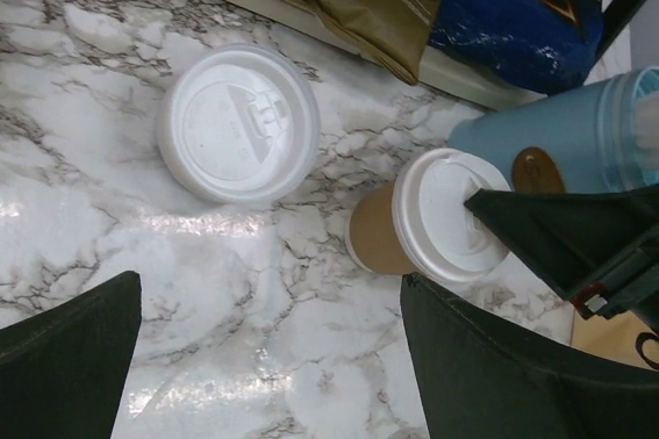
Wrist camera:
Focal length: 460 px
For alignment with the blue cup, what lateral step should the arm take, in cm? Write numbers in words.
Right by twenty-three centimetres
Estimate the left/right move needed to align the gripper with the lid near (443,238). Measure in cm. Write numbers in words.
Right by ten centimetres
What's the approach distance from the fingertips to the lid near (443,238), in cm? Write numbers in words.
Nine centimetres
